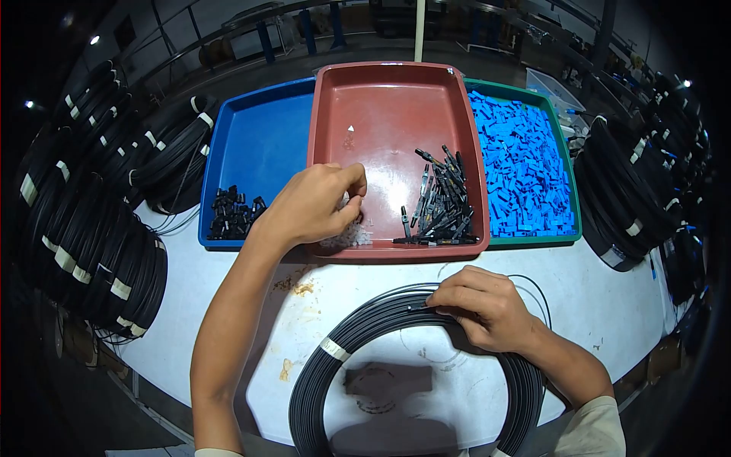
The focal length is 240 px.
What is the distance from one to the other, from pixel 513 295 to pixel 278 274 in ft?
1.046

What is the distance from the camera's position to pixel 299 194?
0.235 meters

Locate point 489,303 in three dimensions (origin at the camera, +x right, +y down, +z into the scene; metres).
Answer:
(0.114, 0.065, 0.183)

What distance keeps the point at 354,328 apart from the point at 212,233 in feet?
1.029

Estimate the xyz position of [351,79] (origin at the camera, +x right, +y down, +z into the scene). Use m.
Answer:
(-0.025, -0.302, 0.397)

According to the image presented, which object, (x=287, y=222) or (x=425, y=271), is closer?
(x=287, y=222)

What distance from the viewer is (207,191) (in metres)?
0.370

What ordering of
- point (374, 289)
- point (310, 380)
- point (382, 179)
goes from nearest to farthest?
point (310, 380), point (374, 289), point (382, 179)

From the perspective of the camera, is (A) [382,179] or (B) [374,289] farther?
(A) [382,179]

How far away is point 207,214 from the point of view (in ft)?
1.211

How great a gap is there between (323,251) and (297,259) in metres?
0.053

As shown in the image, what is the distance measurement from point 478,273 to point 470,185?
0.593ft

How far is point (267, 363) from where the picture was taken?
0.896ft

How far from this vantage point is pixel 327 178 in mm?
239

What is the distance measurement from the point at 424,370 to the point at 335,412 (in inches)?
5.13

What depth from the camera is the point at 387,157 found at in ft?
1.237

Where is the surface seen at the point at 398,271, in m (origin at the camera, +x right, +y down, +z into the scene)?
(0.051, 0.058, 0.336)

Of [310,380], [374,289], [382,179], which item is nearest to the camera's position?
[310,380]

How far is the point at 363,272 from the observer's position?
1.109 ft

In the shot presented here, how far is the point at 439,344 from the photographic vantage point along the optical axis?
27.7cm

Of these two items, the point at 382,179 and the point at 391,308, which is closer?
the point at 391,308

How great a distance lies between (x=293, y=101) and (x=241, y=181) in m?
0.187

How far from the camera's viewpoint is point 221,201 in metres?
0.389
